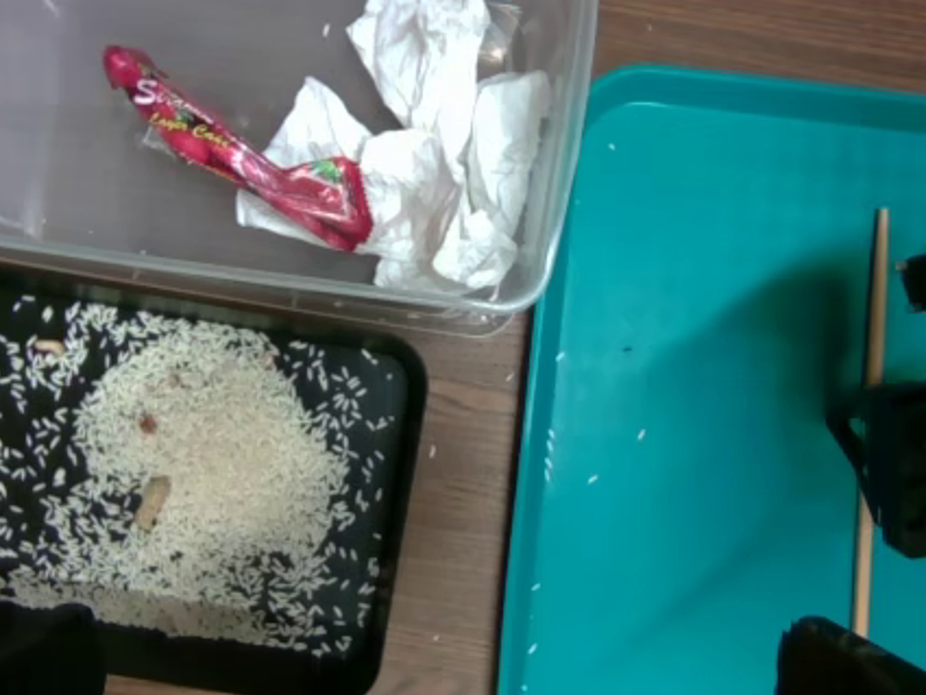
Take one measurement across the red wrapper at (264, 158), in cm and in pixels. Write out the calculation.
Real span ≈ 13.4 cm
Edge pixels: (104, 65), (371, 221)
Span in pixels = √((371 - 104)² + (221 - 65)²) = 309 px
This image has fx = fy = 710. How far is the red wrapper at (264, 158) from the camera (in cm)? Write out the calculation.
Distance = focal length · real span / span in pixels = 710 · 13.4 / 309 = 30.8 cm
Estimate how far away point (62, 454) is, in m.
0.374
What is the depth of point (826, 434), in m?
0.386
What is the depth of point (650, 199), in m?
0.381
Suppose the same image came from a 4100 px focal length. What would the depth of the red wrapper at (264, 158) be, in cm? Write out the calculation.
Distance = focal length · real span / span in pixels = 4100 · 13.4 / 309 = 177.8 cm
